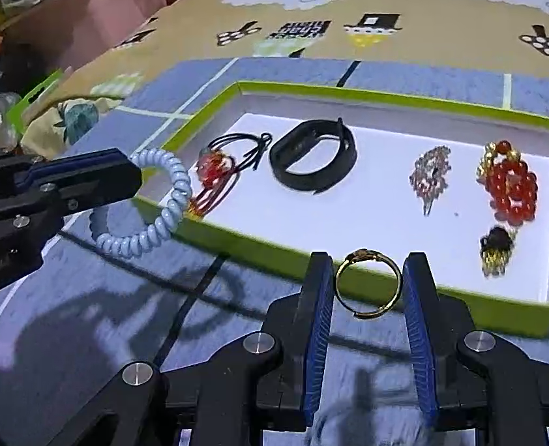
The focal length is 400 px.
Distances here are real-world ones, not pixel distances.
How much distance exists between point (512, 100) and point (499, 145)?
101mm

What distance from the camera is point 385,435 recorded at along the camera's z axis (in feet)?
0.516

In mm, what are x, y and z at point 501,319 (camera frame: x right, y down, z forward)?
(103, 49, 163)

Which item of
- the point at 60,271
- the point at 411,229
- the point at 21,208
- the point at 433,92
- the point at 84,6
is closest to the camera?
the point at 21,208

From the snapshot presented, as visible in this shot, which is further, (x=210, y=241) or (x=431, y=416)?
(x=210, y=241)

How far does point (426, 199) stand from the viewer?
0.790 ft

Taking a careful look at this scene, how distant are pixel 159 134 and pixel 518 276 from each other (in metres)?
0.332

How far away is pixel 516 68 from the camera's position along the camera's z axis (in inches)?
17.44

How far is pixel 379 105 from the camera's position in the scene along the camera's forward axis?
289mm

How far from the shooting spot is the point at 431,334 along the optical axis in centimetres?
8.1

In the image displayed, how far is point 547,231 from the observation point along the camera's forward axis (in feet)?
0.653

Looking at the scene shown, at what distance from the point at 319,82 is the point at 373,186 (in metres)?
0.161

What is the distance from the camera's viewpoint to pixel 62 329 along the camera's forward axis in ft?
0.790

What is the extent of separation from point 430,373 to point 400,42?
600mm

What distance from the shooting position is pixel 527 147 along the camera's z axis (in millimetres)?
240

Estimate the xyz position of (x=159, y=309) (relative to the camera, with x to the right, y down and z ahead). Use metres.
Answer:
(-0.072, 0.054, 0.237)

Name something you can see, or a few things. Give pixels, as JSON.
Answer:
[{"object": "gold ring", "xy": [368, 282]}]
